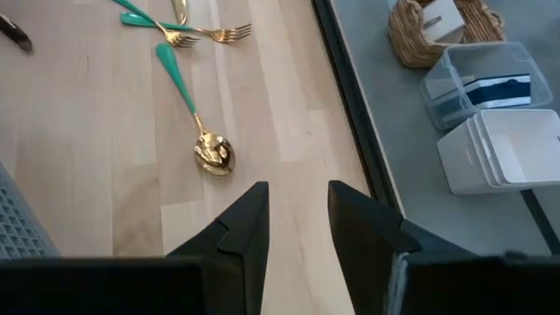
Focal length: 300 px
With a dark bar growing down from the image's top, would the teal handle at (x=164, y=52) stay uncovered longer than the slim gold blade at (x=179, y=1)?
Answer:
yes
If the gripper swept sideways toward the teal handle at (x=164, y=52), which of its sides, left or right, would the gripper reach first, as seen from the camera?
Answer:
right
